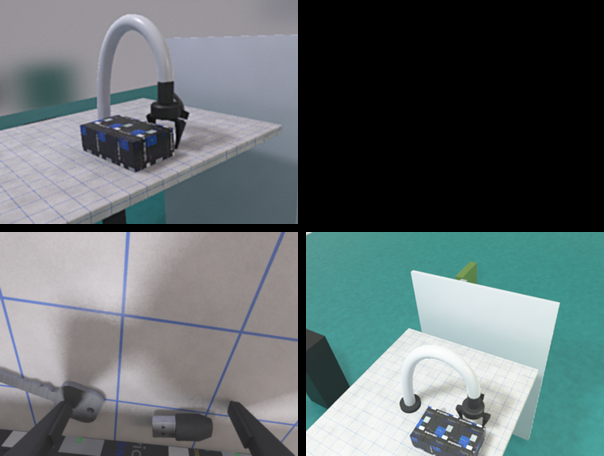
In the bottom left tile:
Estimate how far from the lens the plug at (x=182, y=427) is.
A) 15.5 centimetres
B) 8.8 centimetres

B) 8.8 centimetres

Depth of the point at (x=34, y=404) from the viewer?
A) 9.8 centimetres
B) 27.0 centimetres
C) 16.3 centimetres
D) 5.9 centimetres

A) 9.8 centimetres

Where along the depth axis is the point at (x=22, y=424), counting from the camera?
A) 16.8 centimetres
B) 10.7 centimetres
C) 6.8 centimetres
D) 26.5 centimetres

B) 10.7 centimetres

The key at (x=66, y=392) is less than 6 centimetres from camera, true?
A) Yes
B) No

B) No

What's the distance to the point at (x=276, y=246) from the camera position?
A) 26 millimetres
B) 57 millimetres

B) 57 millimetres

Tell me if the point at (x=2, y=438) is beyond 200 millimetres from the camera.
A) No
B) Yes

A) No

